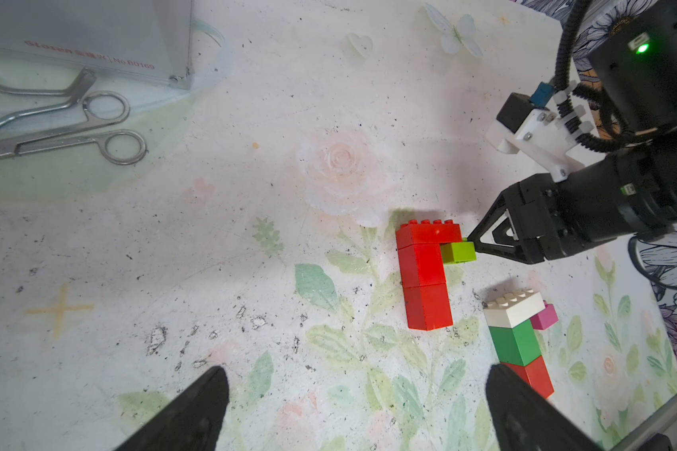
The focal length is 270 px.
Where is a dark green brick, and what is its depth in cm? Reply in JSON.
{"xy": [516, 345], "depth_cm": 28.9}
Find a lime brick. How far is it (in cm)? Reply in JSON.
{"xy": [458, 252], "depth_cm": 27.8}
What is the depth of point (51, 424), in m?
0.166
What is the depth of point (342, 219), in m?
0.275
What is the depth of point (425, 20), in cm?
40.5
